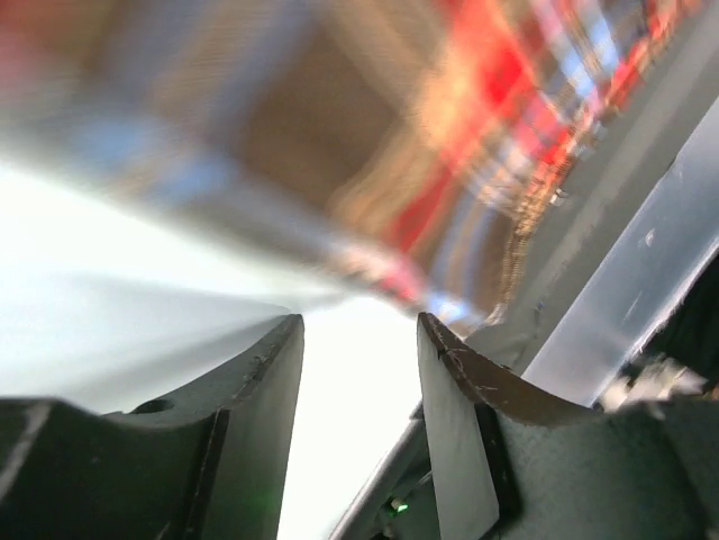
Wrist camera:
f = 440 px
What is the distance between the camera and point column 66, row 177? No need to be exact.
3 inches
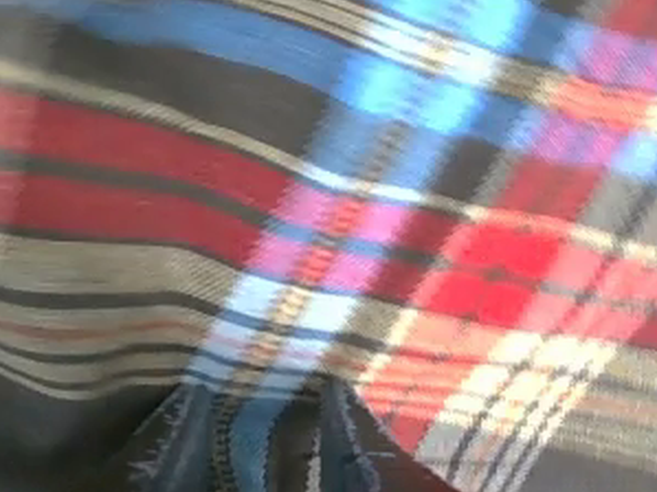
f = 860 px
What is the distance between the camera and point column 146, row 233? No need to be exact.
5 inches
